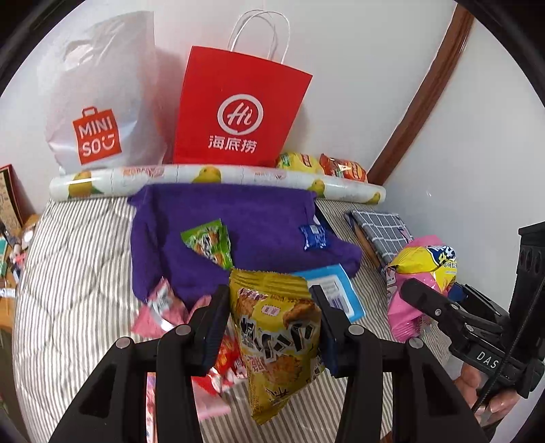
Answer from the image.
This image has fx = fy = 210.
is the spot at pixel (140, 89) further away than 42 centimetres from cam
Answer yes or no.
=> No
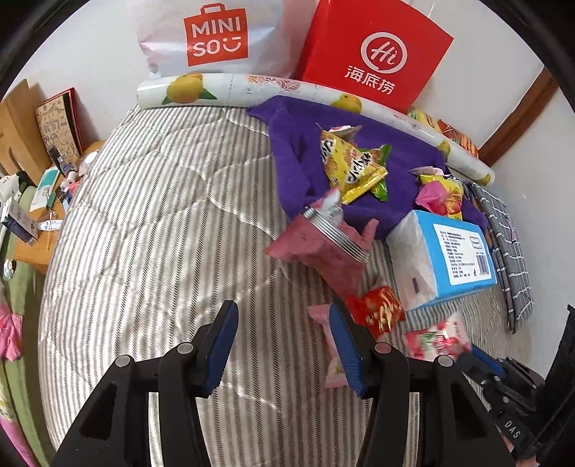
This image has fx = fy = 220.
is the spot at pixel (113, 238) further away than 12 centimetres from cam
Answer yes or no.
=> Yes
